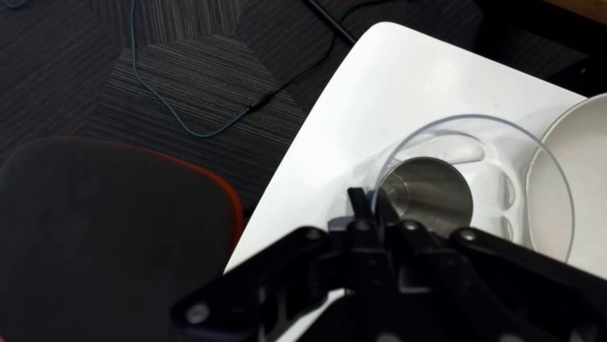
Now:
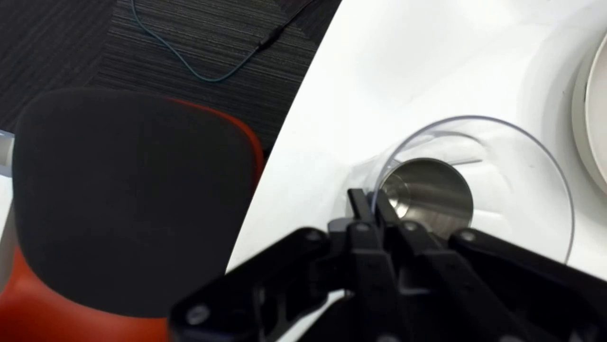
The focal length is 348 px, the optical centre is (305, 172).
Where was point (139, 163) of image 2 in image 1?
[119, 214]
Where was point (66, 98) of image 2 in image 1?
[56, 145]
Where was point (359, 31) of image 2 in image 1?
[336, 118]
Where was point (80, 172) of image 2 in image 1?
[57, 219]
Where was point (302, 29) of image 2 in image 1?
[291, 96]
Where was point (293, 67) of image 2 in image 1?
[280, 130]
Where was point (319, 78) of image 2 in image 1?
[298, 155]
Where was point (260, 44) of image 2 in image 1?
[250, 106]
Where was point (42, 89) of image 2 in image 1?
[31, 130]
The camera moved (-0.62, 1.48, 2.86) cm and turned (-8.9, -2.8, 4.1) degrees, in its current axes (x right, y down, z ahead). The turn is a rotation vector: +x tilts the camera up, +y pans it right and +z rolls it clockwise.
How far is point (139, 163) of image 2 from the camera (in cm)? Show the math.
Same point in image 1: (119, 214)
Lens distortion: small
Without the rotation = (119, 214) rotated by (8.9, 2.8, -4.1) degrees = (143, 172)
Disparity in y = 172 - 163 = 9 px, too small to triangulate
Estimated depth ≈ 65.8 cm
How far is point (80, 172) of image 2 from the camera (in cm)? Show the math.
Same point in image 1: (57, 219)
Lens distortion: small
Without the rotation = (57, 219) rotated by (8.9, 2.8, -4.1) degrees = (86, 180)
Disparity in y = 180 - 172 = 8 px, too small to triangulate
Estimated depth ≈ 67.2 cm
